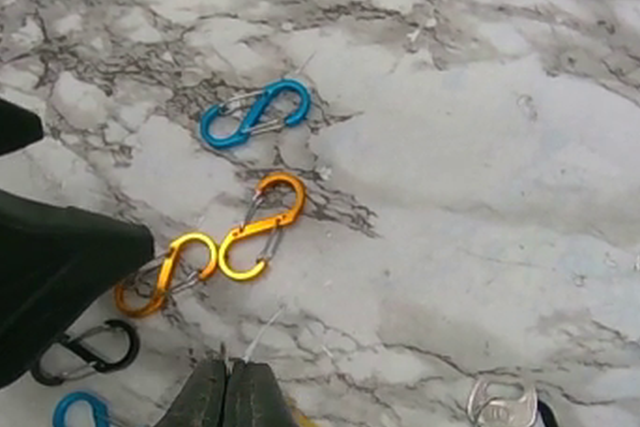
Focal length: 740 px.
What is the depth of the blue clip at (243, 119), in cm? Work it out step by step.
Physical span ≈ 5.3 cm
Edges: (201, 136), (309, 94)
Span in the image = √((309 - 201)² + (136 - 94)²) = 116 px
Depth = focal length · physical span / span in the image = 740 · 5.3 / 116 = 33.8 cm
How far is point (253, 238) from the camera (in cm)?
31.9
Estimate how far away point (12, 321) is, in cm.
23.0
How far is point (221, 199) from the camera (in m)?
0.329
